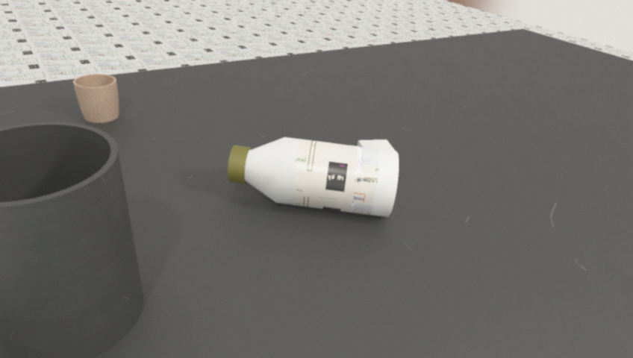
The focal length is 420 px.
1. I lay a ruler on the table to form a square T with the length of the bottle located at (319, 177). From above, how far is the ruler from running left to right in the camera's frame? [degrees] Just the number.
89
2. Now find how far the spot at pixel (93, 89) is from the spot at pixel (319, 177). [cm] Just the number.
25.4
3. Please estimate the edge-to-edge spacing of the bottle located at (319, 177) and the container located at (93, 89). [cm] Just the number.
16.8
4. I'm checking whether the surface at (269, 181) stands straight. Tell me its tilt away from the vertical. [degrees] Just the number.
6
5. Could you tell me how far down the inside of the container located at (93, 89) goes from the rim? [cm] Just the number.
3.0
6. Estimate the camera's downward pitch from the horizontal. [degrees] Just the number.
33
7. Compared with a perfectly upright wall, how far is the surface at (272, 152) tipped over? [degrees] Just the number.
53
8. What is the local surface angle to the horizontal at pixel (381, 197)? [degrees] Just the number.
82
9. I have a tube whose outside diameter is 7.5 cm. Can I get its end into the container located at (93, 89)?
no
